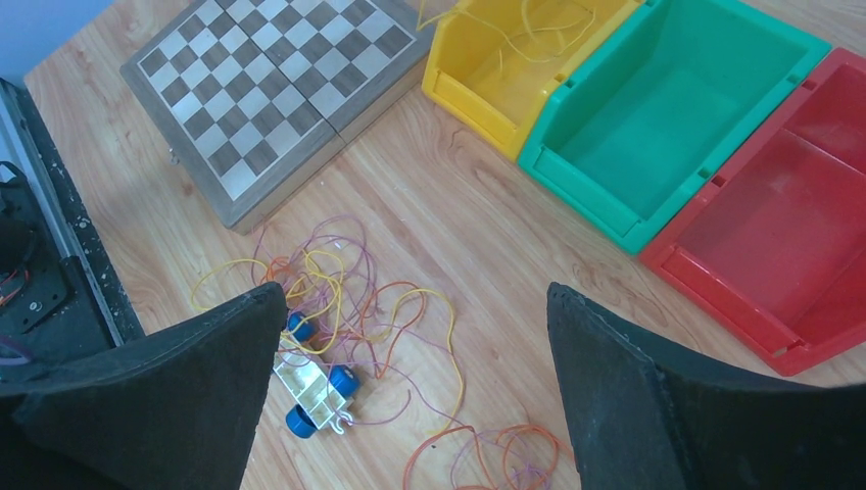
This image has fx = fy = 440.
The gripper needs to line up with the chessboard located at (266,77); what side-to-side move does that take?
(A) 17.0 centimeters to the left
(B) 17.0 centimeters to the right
(A) 17.0 centimeters to the left
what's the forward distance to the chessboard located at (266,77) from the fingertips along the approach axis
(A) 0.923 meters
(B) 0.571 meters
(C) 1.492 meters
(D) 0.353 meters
(D) 0.353 meters
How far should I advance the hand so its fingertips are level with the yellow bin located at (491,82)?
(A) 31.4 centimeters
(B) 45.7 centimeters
(A) 31.4 centimeters
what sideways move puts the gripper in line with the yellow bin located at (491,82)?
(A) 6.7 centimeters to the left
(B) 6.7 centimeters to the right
(B) 6.7 centimeters to the right
